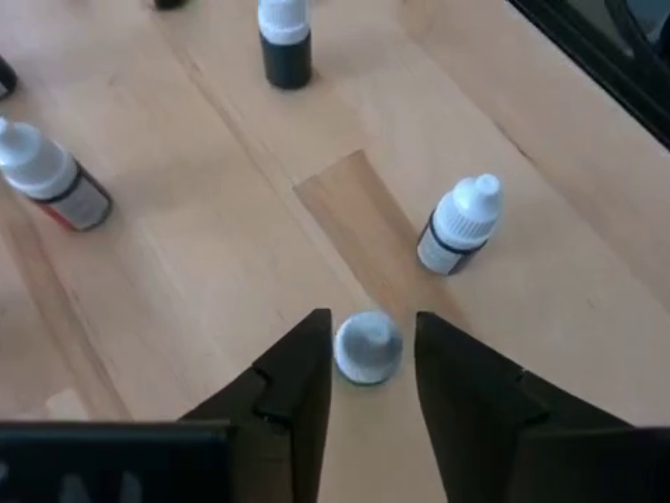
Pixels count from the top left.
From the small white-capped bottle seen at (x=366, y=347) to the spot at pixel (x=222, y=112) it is 0.12 meters.
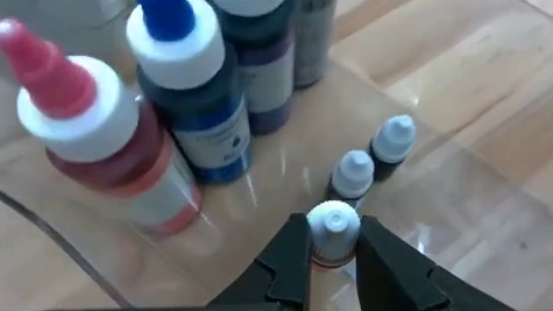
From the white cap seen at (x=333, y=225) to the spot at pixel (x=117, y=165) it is 0.07 meters.
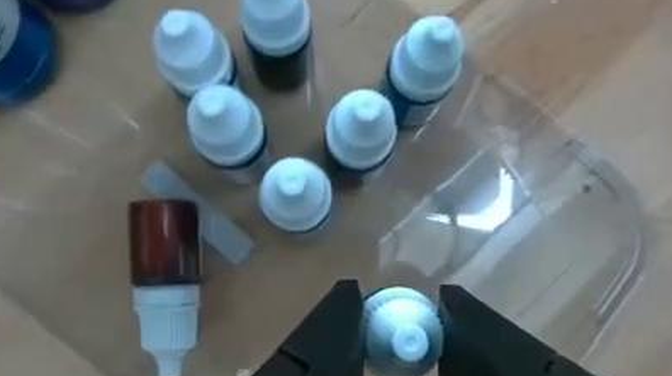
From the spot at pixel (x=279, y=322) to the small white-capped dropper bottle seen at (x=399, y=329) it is 0.08 meters.
